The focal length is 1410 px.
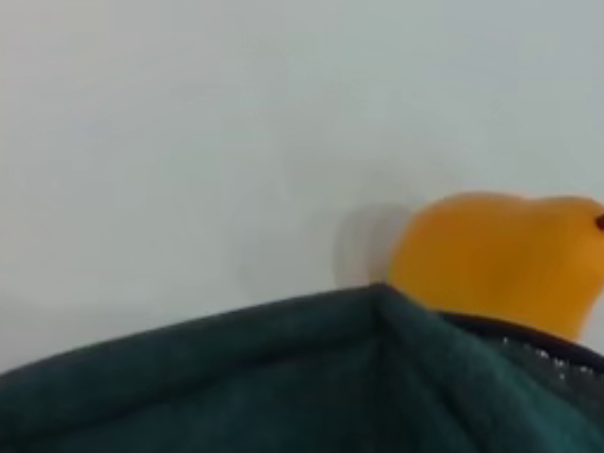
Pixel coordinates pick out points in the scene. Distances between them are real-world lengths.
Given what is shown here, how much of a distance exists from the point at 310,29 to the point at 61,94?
13.0 centimetres

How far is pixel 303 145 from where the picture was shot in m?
0.492

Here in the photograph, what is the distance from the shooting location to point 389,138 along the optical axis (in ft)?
1.738

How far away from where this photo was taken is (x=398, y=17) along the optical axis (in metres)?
0.569

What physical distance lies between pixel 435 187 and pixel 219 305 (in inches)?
5.45

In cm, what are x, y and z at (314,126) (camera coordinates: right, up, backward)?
(0.5, 3.5, -50.1)

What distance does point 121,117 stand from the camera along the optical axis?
0.436m

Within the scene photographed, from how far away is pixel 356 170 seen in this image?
1.665ft

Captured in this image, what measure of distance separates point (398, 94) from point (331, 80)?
3.8cm

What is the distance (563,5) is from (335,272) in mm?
260

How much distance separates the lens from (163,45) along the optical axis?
46.3 centimetres

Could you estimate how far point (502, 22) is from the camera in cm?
62.8

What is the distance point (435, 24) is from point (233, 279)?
0.637ft

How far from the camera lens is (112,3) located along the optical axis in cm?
45.4

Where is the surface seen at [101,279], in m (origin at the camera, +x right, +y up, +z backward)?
(-0.057, -0.015, -0.402)

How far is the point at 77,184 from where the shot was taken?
411mm

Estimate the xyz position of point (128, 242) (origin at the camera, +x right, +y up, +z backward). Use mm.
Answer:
(-50, -5, -415)

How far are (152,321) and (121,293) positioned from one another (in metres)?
0.012
